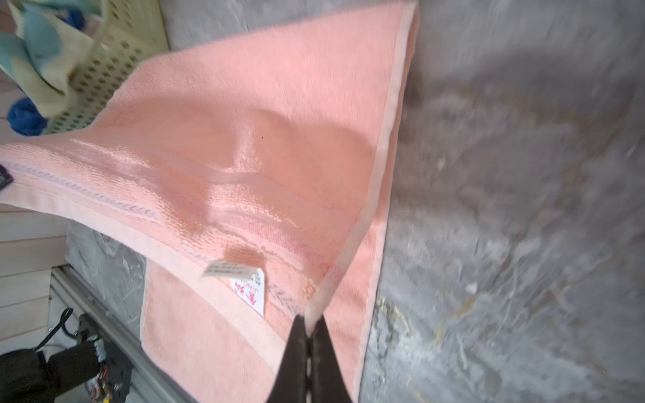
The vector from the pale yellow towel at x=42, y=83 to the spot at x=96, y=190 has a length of 10.4 inches.
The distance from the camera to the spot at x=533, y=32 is 5.7 inches.
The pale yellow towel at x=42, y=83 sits 11.7 inches from the camera.
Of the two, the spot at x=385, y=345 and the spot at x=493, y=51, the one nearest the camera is the spot at x=493, y=51.
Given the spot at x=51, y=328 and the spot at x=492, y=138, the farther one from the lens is the spot at x=51, y=328.
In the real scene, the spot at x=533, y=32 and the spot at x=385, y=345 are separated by 9.2 inches, point to point.
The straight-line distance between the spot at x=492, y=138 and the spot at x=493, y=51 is 2.2 inches.
